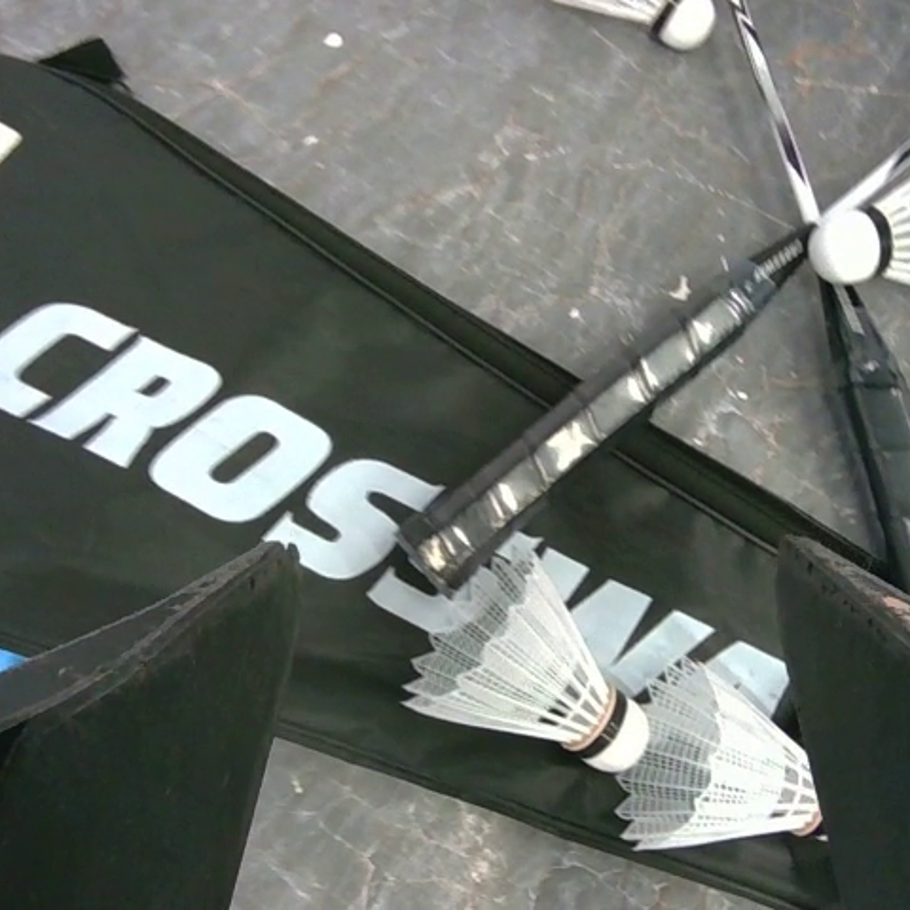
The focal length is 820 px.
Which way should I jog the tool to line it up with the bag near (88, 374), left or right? Left
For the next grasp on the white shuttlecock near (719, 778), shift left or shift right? Right
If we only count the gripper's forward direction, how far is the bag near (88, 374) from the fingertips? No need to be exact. ~137 millimetres
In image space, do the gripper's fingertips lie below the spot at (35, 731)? No
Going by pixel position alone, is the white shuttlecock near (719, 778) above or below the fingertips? Below
